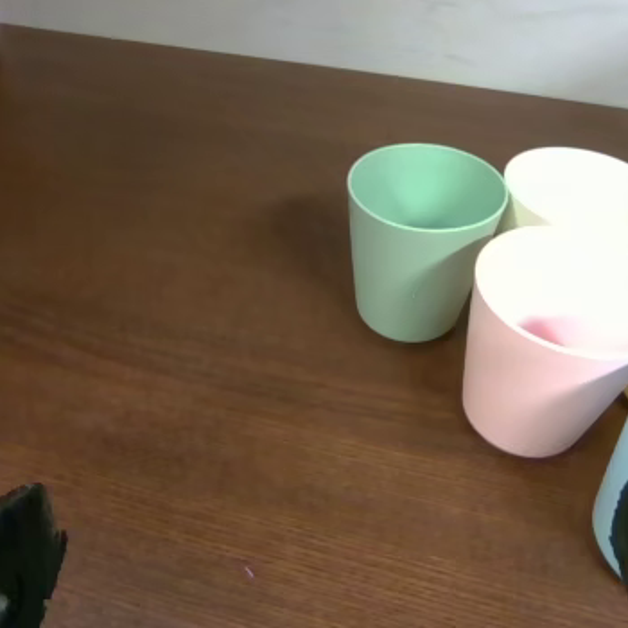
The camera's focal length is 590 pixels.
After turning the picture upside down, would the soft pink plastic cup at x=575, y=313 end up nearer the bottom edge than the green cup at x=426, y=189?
no
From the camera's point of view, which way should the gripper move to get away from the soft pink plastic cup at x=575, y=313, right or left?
left
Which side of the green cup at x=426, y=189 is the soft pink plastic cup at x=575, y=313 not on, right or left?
left
